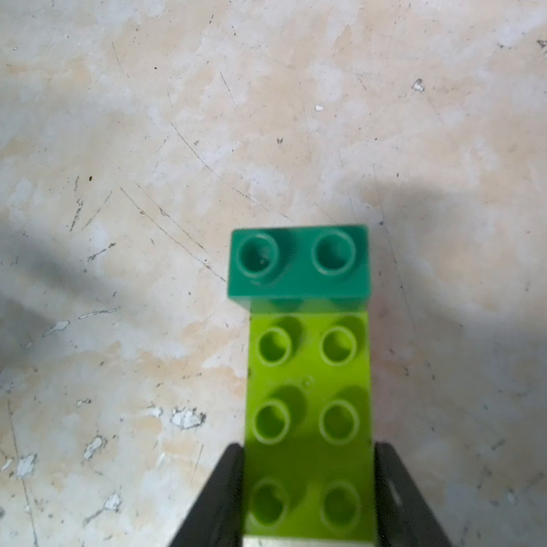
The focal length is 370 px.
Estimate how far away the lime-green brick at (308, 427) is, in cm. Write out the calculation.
Actual span ≈ 3.0 cm
Edges: (245, 429), (372, 425)
Apparent span = √((372 - 245)² + (429 - 425)²) = 127 px
Depth = focal length · actual span / apparent span = 370 · 3.0 / 127 = 8.7 cm
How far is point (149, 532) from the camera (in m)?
0.136
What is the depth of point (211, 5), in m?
0.209
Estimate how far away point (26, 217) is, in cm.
19.6
